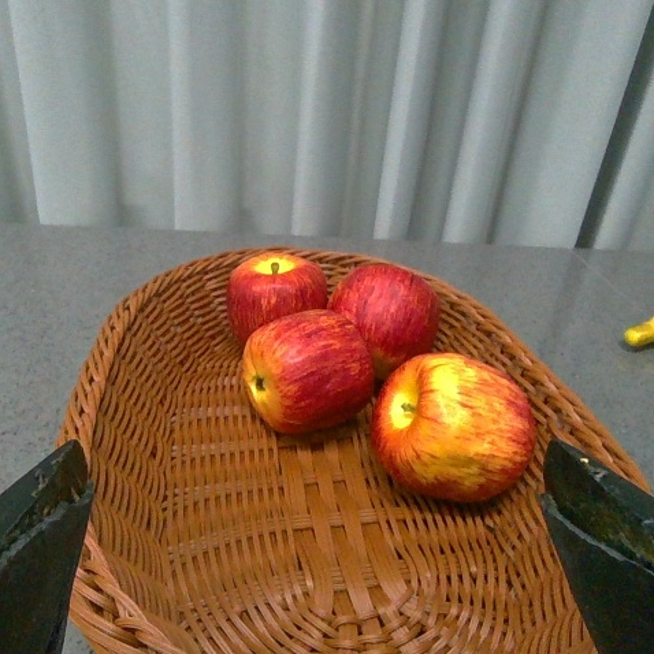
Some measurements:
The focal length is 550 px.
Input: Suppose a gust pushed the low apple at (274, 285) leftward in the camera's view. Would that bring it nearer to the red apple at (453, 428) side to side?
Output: no
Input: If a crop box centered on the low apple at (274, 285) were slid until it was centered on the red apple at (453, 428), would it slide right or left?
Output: right
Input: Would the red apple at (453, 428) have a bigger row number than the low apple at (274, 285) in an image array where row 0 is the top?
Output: yes
